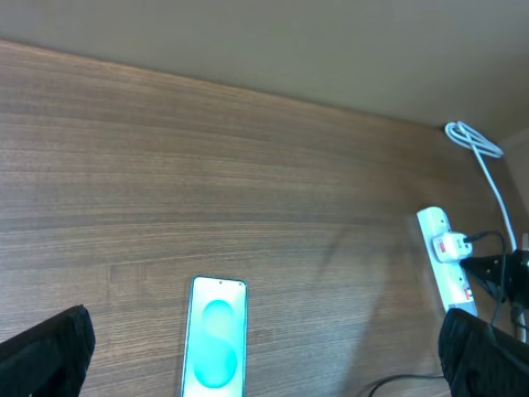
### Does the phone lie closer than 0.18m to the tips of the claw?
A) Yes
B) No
B

